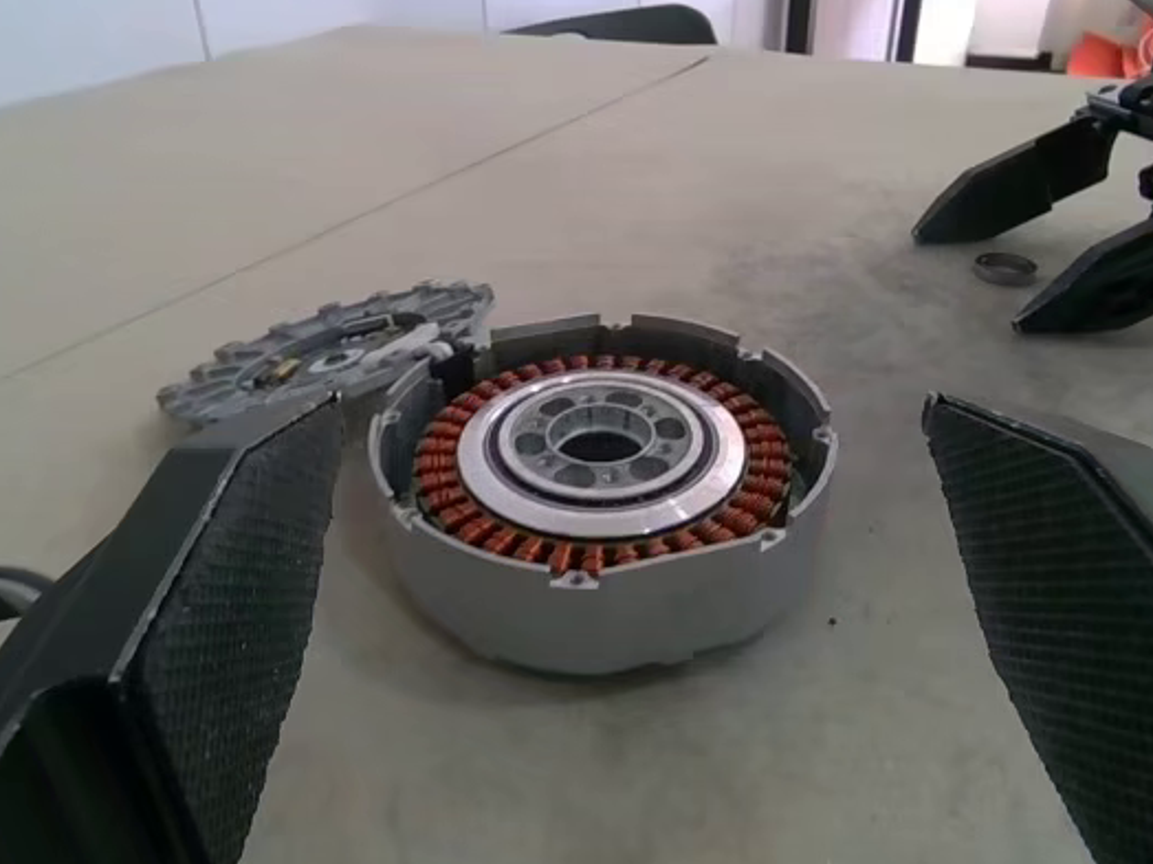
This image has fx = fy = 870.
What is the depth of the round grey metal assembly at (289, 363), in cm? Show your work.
True size ≈ 8.8 cm
Edges: (158, 395), (484, 317)
Size in pixels = √((484 - 158)² + (395 - 317)²) = 335 px
Depth = focal length · true size / size in pixels = 870 · 8.8 / 335 = 22.9 cm
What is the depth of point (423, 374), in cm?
19.7
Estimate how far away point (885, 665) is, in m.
0.151
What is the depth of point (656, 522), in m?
0.156
